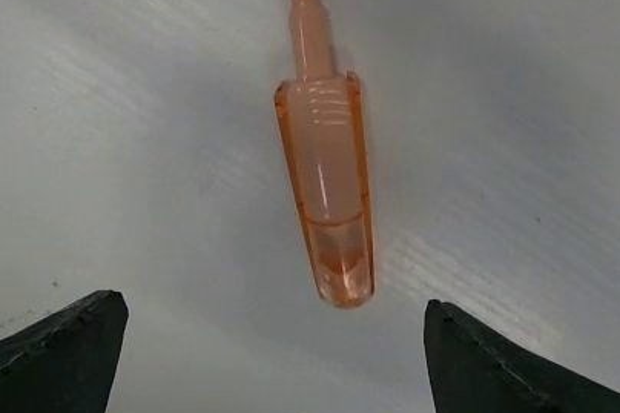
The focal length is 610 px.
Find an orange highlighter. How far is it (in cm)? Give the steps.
Pixel: (319, 103)
Endpoints: (282, 141), (362, 135)
Span in the image = √((362 − 282)² + (141 − 135)²) = 80 px
Actual span ≈ 2.6 cm
Distance = focal length × actual span ÷ span in the image = 610 × 2.6 ÷ 80 = 19.8 cm
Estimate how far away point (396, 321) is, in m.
0.235
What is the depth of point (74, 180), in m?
0.218
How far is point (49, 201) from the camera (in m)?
0.223
